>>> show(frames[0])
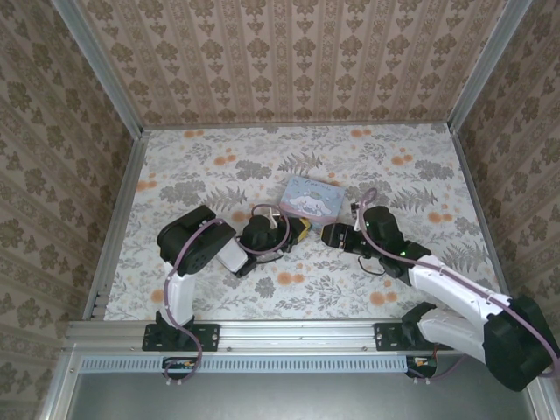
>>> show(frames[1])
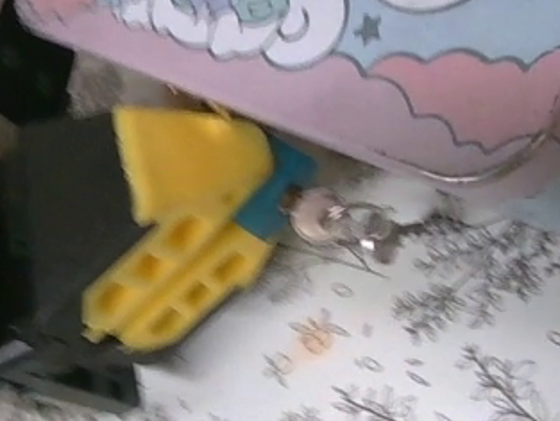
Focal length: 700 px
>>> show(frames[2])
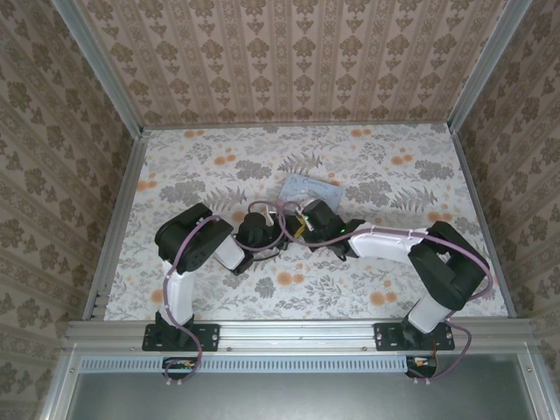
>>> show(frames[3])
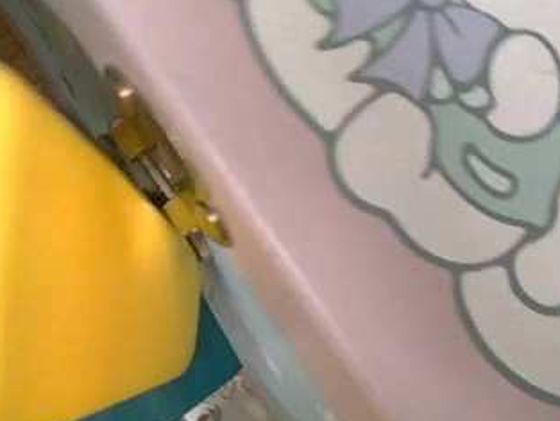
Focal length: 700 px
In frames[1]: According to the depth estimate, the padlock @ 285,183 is 17.9 centimeters from the camera.
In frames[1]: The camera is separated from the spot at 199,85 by 16.0 centimeters.
